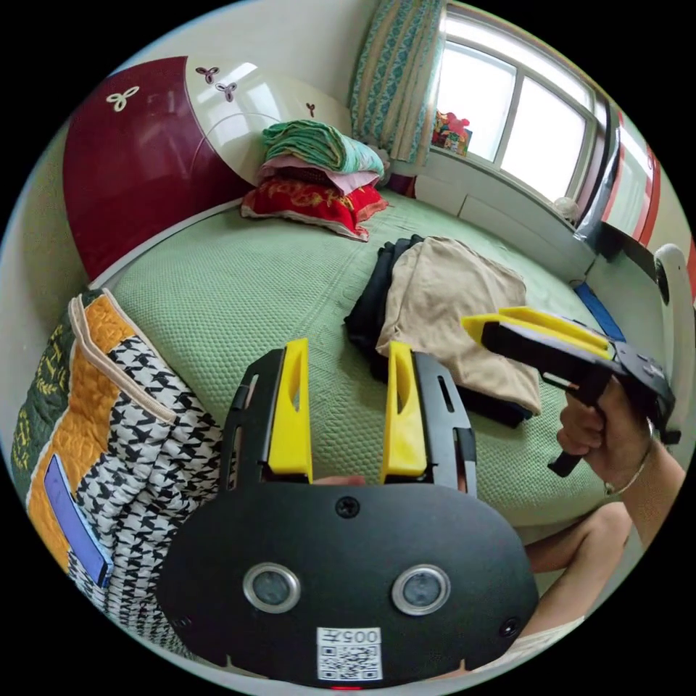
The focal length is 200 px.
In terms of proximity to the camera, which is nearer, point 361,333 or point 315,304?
point 361,333

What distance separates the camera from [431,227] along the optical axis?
2.023 feet

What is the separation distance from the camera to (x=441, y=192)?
0.91m

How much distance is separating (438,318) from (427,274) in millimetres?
69

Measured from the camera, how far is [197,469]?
6.06 inches

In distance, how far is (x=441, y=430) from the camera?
72 mm

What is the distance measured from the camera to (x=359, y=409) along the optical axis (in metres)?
0.18

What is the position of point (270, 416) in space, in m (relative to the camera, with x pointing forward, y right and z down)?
(0.075, -0.032, 0.025)

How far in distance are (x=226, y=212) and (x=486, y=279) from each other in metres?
0.56

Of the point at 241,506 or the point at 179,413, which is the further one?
the point at 179,413

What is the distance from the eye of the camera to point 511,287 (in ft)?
0.89

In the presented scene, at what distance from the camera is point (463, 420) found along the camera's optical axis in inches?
2.96

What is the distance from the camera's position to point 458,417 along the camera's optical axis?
76 mm

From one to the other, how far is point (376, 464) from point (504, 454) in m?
0.15

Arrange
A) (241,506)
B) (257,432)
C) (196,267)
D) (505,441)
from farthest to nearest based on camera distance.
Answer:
(196,267), (505,441), (257,432), (241,506)

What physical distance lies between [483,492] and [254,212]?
678mm

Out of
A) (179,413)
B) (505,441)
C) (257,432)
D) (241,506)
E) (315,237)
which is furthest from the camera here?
(315,237)

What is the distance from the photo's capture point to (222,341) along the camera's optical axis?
7.07 inches

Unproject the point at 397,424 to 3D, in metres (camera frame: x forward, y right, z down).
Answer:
(0.075, 0.018, 0.027)

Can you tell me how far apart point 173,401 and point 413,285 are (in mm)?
274

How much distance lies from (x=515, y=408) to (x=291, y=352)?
0.801 ft

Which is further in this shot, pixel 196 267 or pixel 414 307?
pixel 196 267

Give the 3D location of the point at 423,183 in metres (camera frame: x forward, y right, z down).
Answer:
(0.909, 0.423, -0.998)
